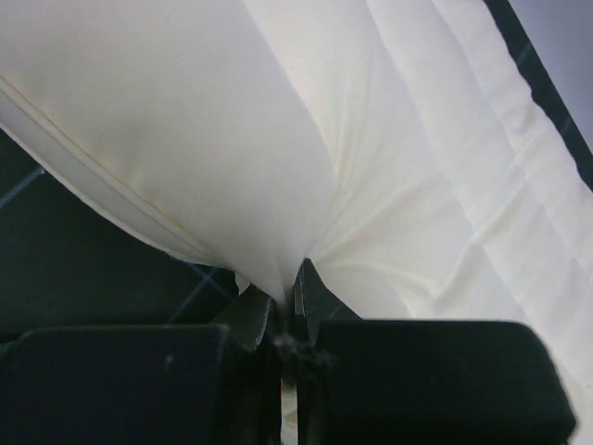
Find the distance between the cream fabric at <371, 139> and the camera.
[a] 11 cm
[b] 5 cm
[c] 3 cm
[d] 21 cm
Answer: d
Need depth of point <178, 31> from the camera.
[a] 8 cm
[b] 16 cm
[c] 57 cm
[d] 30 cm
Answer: b
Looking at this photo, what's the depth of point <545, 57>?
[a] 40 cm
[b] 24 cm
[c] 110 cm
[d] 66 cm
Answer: a
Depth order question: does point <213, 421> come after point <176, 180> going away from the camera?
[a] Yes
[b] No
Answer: b
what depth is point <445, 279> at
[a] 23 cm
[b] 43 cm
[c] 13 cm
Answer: a
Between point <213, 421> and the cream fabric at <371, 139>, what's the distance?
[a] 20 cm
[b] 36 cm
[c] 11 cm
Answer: a
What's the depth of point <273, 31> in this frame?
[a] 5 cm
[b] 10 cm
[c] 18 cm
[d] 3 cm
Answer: c
